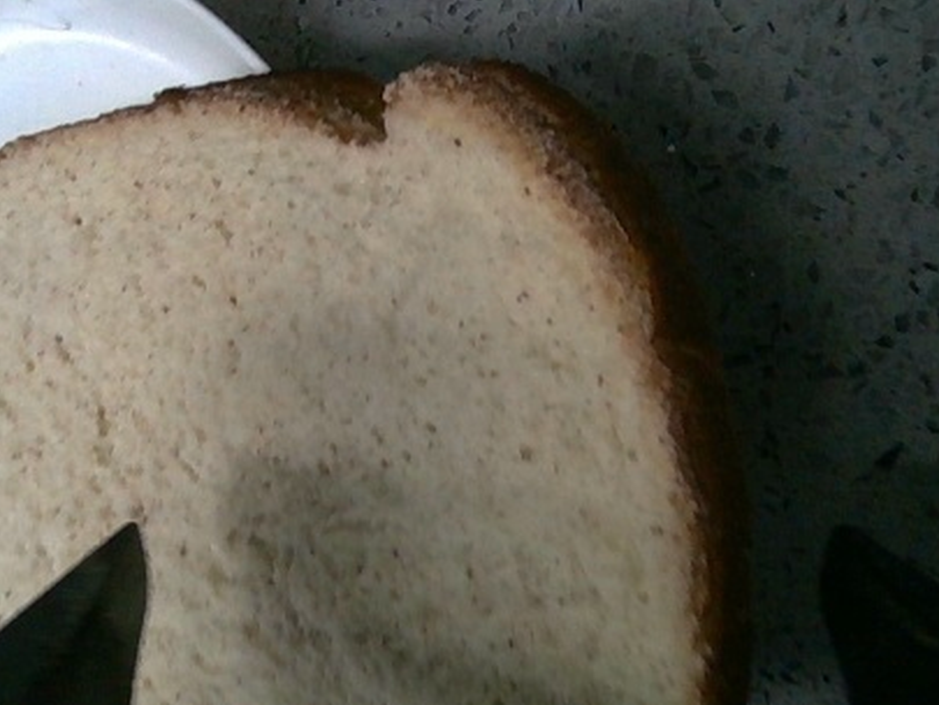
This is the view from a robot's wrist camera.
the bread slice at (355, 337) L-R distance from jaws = Left: 0.012 metres
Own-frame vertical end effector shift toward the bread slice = Up
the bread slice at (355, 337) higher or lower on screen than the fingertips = Higher
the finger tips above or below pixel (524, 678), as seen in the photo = Above
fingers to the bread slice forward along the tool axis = 0.013 metres
